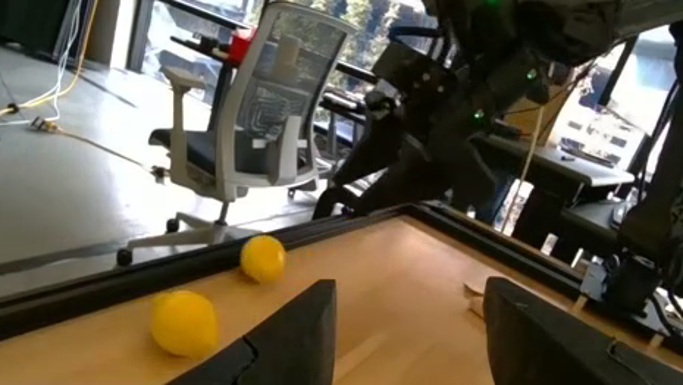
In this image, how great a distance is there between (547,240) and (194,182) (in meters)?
1.19

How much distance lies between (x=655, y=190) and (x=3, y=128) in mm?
3254

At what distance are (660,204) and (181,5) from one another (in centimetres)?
450.8

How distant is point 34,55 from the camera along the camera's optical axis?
4.12 m

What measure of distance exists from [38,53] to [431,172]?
180.71 inches

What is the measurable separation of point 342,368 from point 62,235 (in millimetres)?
1973

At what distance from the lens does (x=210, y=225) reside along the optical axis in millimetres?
2180

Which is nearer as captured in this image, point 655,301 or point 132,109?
point 655,301

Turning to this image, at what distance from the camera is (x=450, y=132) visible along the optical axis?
412mm

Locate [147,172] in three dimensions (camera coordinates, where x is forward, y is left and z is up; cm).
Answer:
(288.3, 115.3, 11.4)

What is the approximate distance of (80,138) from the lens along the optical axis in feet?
9.97

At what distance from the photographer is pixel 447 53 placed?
17.18 inches

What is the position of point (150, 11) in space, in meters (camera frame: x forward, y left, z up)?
(4.481, 1.738, 1.649)

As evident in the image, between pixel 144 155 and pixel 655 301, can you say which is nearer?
pixel 655 301

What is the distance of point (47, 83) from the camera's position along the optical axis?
3.83 metres

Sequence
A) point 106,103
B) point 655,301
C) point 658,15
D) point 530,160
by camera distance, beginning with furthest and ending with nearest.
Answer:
point 106,103 → point 530,160 → point 655,301 → point 658,15

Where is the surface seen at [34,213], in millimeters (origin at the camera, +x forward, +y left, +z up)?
(2077, 1319, -94)

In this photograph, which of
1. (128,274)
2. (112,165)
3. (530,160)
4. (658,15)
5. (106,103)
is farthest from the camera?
(106,103)

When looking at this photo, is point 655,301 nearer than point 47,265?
Yes

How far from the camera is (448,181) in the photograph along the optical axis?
15.63 inches

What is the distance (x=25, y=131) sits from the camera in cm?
289.7

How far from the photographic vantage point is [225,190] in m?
1.65

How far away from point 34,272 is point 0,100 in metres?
2.03
